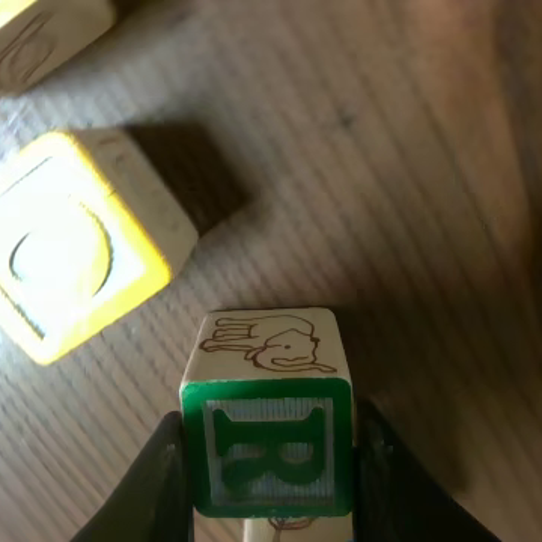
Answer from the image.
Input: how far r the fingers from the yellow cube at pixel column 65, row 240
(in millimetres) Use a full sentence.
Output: The distance separating the yellow cube at pixel column 65, row 240 from the fingertips is 52 mm.
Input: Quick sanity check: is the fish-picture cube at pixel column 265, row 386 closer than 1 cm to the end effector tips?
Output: No.
